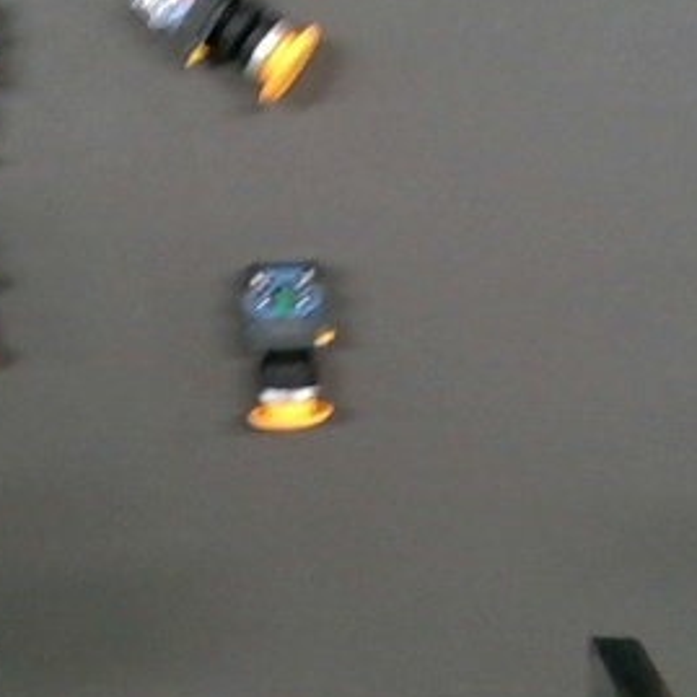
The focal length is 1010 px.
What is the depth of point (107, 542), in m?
0.526
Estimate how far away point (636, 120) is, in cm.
48.2
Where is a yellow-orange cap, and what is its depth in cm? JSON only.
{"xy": [278, 71], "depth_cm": 44.4}
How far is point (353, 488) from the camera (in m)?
0.522
